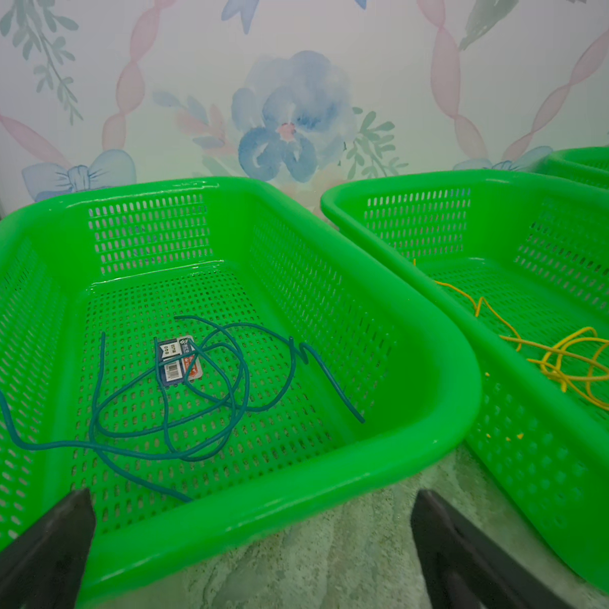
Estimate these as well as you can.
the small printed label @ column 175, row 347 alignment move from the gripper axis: Left: 0.071 m, then down: 0.080 m
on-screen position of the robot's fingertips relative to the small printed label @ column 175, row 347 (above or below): Below
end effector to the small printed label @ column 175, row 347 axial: 0.198 m
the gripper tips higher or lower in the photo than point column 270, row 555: Higher
